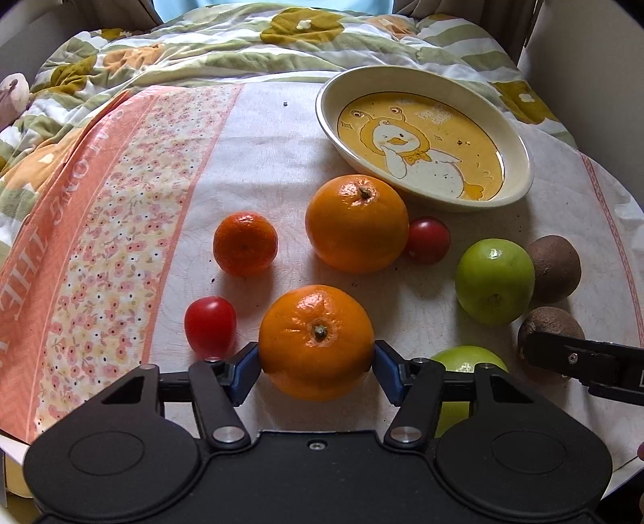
Operator: So how far away from us is the bigger orange at x=356, y=224 in this picture?
(1) 0.15 m (2) 0.08 m (3) 0.28 m
Robot: (1)
Operator: Along the viewing direction, how far away is the white cloth at x=273, y=161?
(1) 0.15 m (2) 0.23 m (3) 0.35 m
Robot: (2)
Operator: Estimate the distance from the camera to the duck-printed dish at x=516, y=142.
(1) 0.45 m (2) 0.22 m
Robot: (2)
Operator: what is distance of the spot at x=471, y=224 to the camera
(1) 0.09 m (2) 0.31 m (3) 0.21 m (4) 0.14 m
Robot: (3)
Operator: What depth does the camera see the spot at x=141, y=109 at?
(1) 0.27 m (2) 0.18 m
Robot: (1)
Operator: Tell me if the spot at x=417, y=369 is beyond 0.14 m from the camera.
(1) No (2) Yes
Robot: (1)
